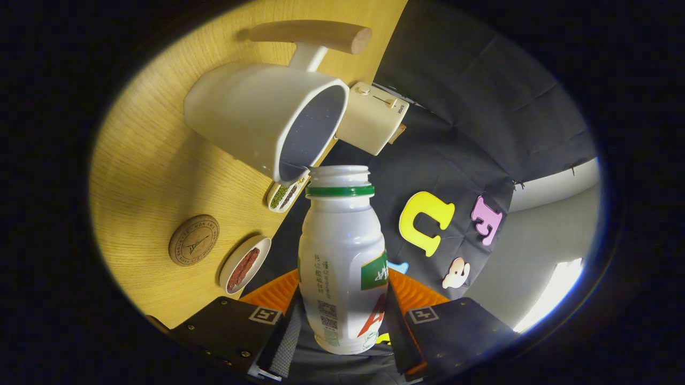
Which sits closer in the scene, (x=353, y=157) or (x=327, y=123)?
(x=327, y=123)

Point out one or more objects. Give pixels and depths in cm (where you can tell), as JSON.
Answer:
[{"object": "bottle", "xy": [342, 256], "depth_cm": 8.4}, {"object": "wooden table", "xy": [144, 176]}]

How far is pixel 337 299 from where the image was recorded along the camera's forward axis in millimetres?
85

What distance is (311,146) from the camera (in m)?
0.134

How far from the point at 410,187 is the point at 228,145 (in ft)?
2.612

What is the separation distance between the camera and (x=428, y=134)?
81.4cm

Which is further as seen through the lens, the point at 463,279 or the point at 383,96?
the point at 463,279

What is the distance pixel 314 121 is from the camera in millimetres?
124

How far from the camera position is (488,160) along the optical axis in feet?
2.747

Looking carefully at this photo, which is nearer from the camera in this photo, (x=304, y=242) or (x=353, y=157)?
(x=304, y=242)

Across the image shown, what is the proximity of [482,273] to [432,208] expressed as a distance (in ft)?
2.307

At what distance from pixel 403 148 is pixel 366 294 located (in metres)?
0.834

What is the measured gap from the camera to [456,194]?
0.802 m

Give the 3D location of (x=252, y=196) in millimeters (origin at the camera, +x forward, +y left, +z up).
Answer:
(296, 174, 7)

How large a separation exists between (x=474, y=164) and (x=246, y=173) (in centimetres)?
110.7

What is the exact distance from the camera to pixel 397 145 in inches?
31.25

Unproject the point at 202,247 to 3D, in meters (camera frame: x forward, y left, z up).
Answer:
(0.182, 0.211, -0.080)

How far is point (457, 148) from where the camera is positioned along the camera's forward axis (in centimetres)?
82.3
